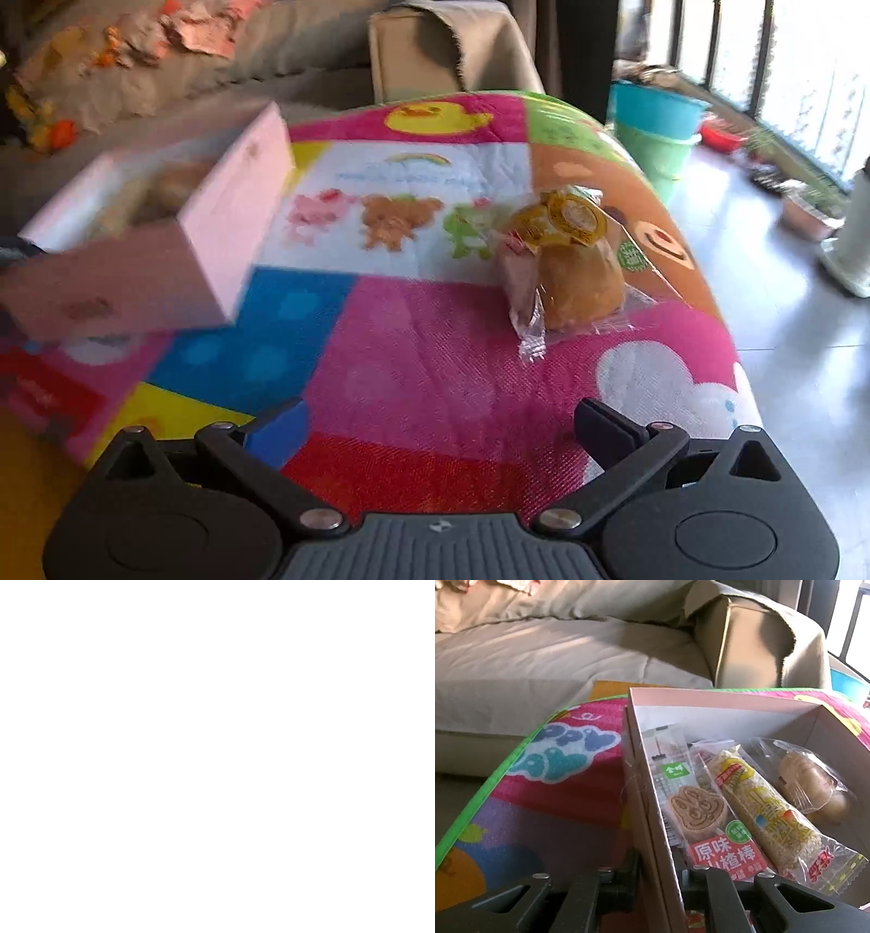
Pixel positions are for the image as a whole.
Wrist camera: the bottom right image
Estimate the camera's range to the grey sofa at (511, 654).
69.8 cm
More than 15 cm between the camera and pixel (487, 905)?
nope
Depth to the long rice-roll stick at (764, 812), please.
15.9 cm
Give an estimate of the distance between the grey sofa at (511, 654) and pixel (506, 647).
7.4 cm
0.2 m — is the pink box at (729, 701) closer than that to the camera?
nope
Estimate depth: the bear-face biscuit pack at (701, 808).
16.5 cm
